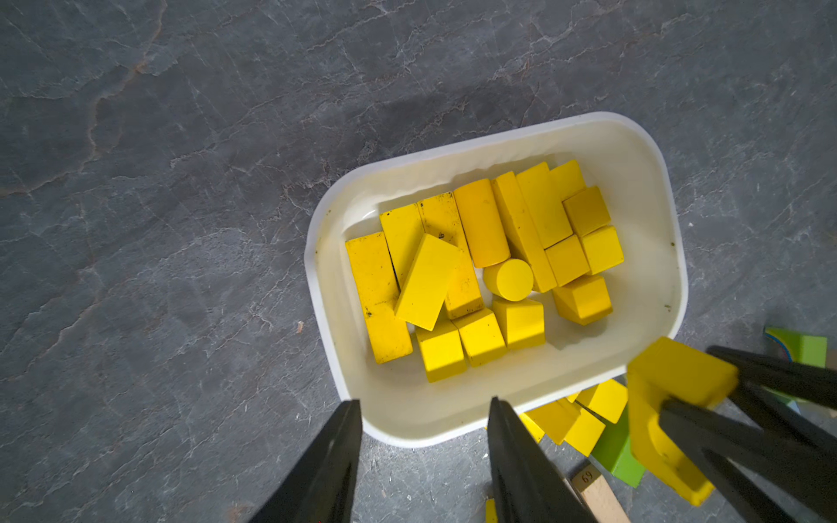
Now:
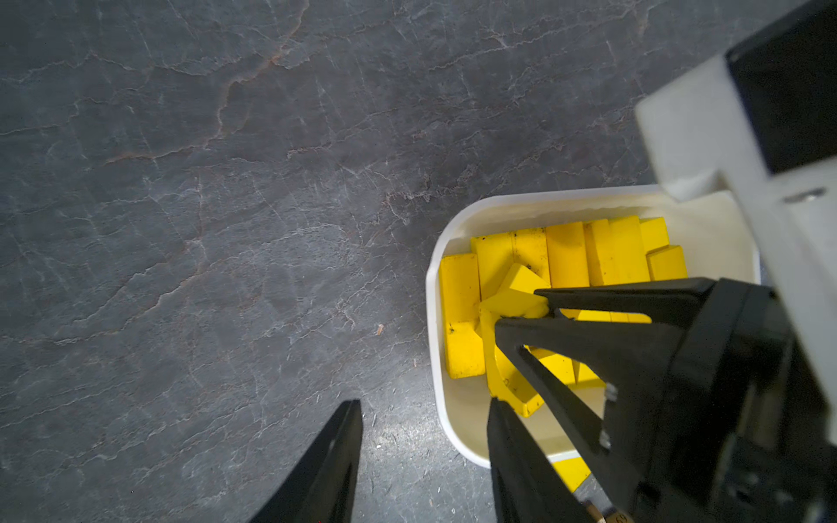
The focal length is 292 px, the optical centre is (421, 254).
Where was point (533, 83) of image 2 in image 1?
[422, 45]
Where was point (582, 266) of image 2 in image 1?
[496, 224]
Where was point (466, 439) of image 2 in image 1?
[379, 422]
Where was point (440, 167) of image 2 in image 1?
[336, 149]
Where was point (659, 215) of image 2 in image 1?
[570, 159]
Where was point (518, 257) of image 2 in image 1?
[428, 227]
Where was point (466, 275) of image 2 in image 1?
[375, 255]
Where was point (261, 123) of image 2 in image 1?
[137, 136]
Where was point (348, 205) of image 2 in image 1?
[244, 205]
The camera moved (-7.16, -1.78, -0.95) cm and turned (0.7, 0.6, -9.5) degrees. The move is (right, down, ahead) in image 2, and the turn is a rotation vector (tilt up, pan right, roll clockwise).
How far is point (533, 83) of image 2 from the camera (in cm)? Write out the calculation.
Match in image 1: (422, 45)
Lens distortion: small, but non-square pixels can throw off triangulation
Depth ≈ 25.1 cm
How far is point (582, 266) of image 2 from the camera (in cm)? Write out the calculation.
Match in image 1: (496, 224)
Lens distortion: small
Without the rotation = (496, 224) rotated by (-0.7, -0.6, 9.5) degrees = (496, 240)
Parallax in x = 496 - 582 = -86 px
Pixels from centre = 496 - 421 = 75 px
Depth = (focal length × move right - pixels from centre × move ahead) / parallax = (292 × (-7.16) - 75 × (-0.95)) / (-86) = (-2090.72 - (-71.25)) / (-86) = -2019.47 / (-86) = 23.5 cm
